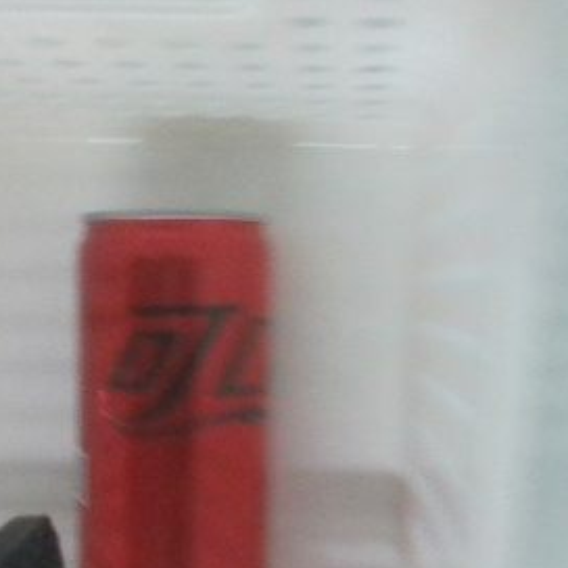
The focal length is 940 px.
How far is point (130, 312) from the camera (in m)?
0.238
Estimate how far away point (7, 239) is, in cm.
29.7
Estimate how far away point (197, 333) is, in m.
0.242
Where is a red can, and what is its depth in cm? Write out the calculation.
Location: (174, 299)
Edges: (86, 461), (264, 461)
Size in pixels = 264 - 86 = 178 px
Actual size ≈ 4.8 cm
Depth = focal length * actual size / size in pixels = 940 * 4.8 / 178 = 25.3 cm
